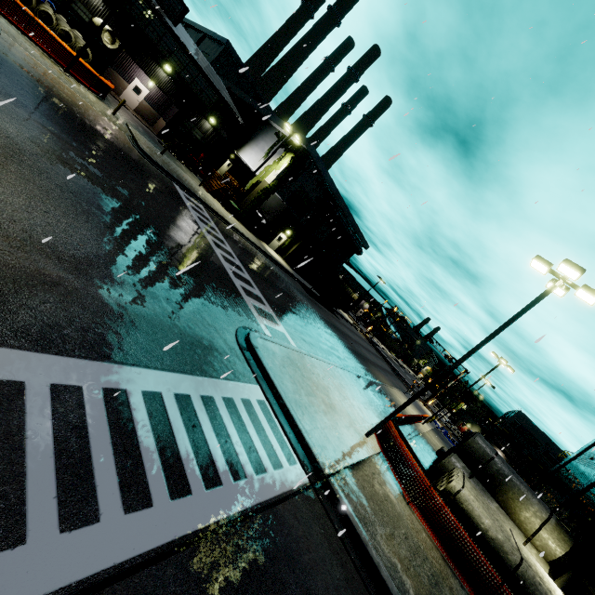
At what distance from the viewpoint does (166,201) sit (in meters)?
15.8

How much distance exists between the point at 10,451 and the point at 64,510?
87 cm

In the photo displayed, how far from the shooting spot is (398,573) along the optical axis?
786 centimetres

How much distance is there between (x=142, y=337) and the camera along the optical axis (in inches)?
248

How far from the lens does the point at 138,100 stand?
97.2 feet

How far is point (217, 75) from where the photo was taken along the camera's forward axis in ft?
127

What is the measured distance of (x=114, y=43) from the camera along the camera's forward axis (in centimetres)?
2131

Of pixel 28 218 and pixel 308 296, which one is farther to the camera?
pixel 308 296

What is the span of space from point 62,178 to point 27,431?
8040 millimetres

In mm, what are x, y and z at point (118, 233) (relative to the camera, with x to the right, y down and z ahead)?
(-5311, -1890, 8828)

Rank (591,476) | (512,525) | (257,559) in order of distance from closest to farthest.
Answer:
1. (257,559)
2. (512,525)
3. (591,476)

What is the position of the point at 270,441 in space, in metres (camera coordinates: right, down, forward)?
(-0.67, 3.50, 7.24)

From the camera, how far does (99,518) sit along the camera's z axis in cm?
342

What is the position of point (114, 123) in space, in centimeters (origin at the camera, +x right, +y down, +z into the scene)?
(-1186, -1132, 1931)

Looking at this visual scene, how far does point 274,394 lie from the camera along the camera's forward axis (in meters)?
8.96

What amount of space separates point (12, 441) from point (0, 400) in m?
0.54

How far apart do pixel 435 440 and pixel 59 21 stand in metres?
45.6

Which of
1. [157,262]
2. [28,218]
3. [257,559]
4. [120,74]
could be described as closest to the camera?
[257,559]

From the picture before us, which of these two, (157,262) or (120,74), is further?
(120,74)

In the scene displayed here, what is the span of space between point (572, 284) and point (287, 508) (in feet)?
40.8

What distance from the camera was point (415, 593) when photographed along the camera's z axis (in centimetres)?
778

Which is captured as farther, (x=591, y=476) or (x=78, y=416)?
(x=591, y=476)

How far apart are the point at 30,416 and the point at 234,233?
23052 millimetres
